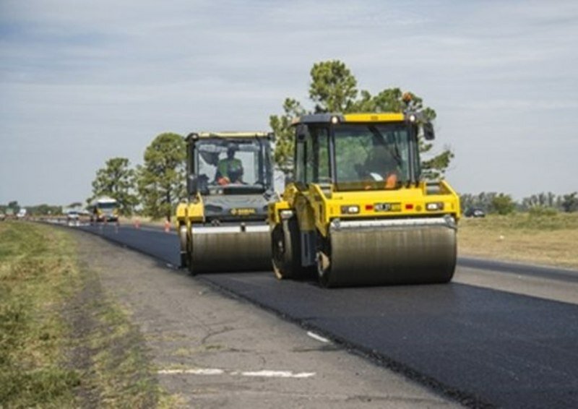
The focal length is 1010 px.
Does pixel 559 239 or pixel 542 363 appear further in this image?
pixel 559 239

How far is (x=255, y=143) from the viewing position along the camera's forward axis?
862 inches

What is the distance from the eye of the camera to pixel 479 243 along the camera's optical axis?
3644 centimetres

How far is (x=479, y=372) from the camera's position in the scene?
27.1 feet

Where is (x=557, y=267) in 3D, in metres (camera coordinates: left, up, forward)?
(-5.69, -1.32, 21.42)

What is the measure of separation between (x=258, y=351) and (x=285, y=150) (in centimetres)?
3799

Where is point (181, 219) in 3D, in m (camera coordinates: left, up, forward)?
(2.32, -0.32, 21.88)

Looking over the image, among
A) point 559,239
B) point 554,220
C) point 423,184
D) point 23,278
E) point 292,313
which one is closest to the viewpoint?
point 292,313

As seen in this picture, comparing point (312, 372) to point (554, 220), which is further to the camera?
point (554, 220)

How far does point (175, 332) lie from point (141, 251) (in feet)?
71.4

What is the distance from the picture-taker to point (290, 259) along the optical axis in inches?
712

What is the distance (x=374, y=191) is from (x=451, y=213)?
147cm

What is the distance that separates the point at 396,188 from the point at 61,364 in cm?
816

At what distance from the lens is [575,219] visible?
5656 centimetres

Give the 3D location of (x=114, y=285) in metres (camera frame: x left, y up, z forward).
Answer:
(3.25, -1.51, 18.83)

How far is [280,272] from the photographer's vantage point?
61.1 ft

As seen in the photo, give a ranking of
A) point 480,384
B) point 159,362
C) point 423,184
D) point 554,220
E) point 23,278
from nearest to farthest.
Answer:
point 480,384
point 159,362
point 423,184
point 23,278
point 554,220

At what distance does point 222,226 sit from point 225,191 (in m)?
1.36

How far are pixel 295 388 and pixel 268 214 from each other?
12.2m

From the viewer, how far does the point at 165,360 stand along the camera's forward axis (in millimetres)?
9477

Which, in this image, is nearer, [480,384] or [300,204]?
[480,384]

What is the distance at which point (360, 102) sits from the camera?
49.9 metres

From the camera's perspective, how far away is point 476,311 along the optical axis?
12320 millimetres
